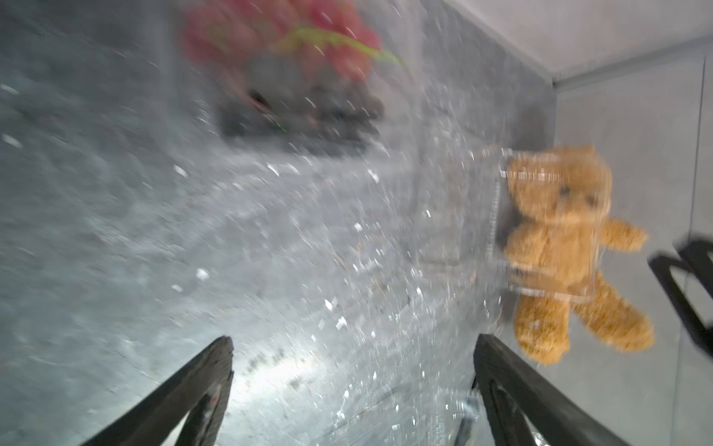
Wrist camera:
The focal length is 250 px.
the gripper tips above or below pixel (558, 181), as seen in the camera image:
below
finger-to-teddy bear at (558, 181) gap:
407 millimetres
